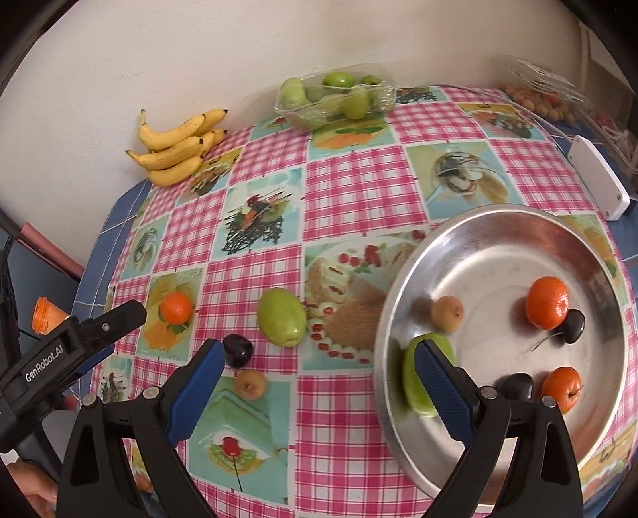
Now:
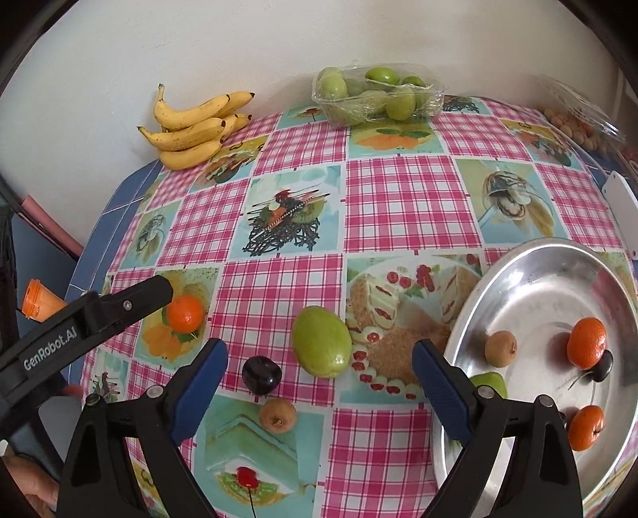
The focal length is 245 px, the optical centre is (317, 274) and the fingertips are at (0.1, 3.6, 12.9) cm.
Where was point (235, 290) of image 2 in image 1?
[217, 284]
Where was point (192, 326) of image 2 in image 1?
[183, 318]
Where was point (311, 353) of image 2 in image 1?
[271, 328]
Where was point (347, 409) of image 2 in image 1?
[309, 375]
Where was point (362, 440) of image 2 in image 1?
[324, 403]
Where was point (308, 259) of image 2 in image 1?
[273, 252]
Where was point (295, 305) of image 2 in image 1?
[264, 290]
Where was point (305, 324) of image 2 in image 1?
[266, 305]
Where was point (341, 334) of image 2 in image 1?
[295, 310]
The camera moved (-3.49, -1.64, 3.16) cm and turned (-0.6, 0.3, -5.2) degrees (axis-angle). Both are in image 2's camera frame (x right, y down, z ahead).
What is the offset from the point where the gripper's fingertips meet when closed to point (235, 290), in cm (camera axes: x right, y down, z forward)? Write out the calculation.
Match in image 1: (217, 284)
Lens distortion: too large to triangulate
Depth by eye ≈ 21.9 cm
Right of the camera ≈ -7.6 cm
Down from the camera ≈ 1.5 cm
Offset = (right, down, depth) - fingertips = (-7.6, 1.5, 21.9) - (0.1, 3.6, 12.9) = (-7.7, -2.1, 9.0) cm
Between the fingers? no
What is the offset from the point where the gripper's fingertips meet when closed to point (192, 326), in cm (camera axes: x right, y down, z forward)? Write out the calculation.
Match in image 1: (183, 318)
Lens distortion: too large to triangulate
Depth by eye ≈ 19.6 cm
Right of the camera ≈ -11.3 cm
Down from the camera ≈ 4.8 cm
Offset = (right, down, depth) - fingertips = (-11.3, 4.8, 19.6) - (0.1, 3.6, 12.9) = (-11.4, 1.2, 6.7) cm
Between the fingers? no
